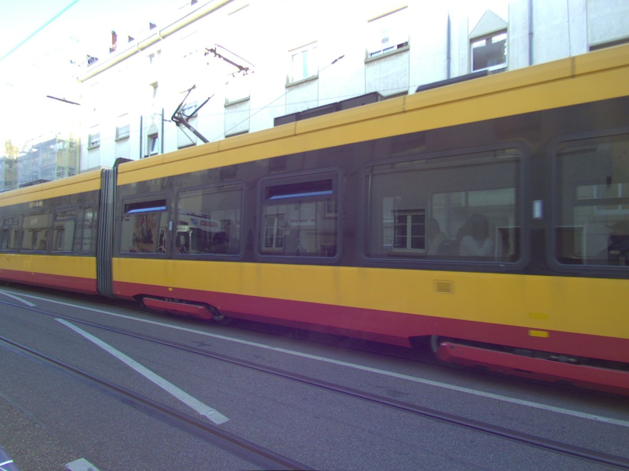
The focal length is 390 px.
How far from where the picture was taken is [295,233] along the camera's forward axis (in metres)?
5.89

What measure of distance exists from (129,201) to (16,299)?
16.5 feet

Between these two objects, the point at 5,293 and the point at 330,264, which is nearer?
the point at 330,264

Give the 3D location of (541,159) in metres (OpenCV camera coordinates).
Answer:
(3.22, -1.06, 5.87)

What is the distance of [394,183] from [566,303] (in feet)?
6.92

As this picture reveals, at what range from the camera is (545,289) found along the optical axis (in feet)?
12.9

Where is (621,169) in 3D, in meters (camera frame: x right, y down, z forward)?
(2.72, -0.57, 3.71)

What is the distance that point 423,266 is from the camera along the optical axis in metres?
4.54

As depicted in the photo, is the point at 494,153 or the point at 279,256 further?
the point at 279,256

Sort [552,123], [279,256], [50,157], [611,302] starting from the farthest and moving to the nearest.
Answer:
[50,157] > [279,256] > [552,123] > [611,302]

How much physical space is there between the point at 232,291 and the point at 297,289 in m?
1.31

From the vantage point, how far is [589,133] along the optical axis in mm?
3780

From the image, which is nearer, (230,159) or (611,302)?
(611,302)

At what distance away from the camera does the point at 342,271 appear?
16.9ft

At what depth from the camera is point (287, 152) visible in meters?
5.82

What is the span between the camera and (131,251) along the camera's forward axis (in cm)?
804

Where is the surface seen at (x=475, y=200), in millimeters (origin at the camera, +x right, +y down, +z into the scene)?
(1677, -358, 4251)

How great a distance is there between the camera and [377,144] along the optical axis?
5046mm

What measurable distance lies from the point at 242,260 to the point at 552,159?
15.5 ft

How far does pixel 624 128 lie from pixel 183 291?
6393 millimetres

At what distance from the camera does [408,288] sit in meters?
4.66

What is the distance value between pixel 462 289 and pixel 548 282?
78 cm

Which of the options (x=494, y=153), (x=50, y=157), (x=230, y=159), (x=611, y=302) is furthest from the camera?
(x=50, y=157)
